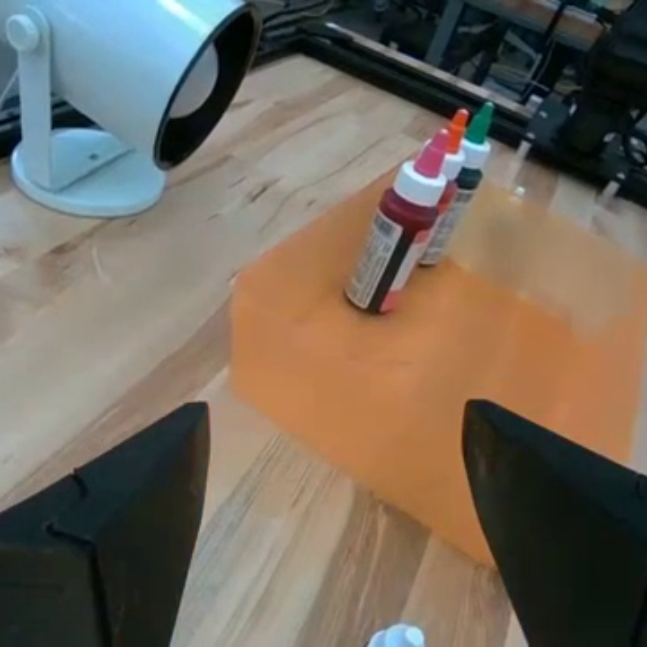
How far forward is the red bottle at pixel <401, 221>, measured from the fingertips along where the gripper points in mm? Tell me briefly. 251 mm along the approach axis.
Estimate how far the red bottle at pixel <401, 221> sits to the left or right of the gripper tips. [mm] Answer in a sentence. It comes to 56 mm to the right.
